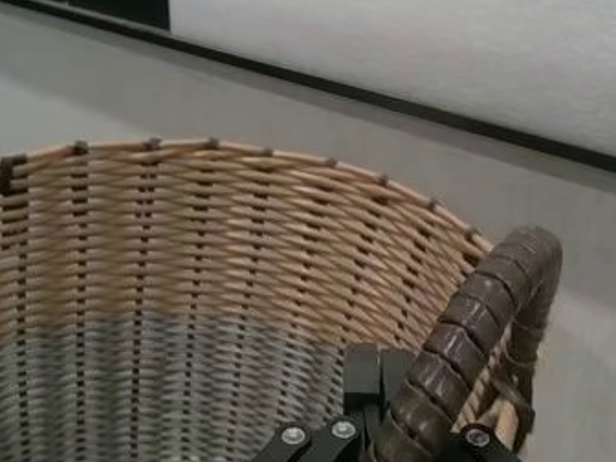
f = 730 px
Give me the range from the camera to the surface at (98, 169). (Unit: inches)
Looks like 16.0 in.
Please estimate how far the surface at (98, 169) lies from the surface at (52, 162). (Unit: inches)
Somewhere around 1.0 in.
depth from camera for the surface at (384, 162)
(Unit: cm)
It's 63.1 cm away.
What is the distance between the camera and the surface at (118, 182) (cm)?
The surface at (118, 182) sits about 41.3 cm away.
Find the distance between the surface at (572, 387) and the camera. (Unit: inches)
Around 23.1 in.
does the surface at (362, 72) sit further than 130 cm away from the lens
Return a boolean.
false
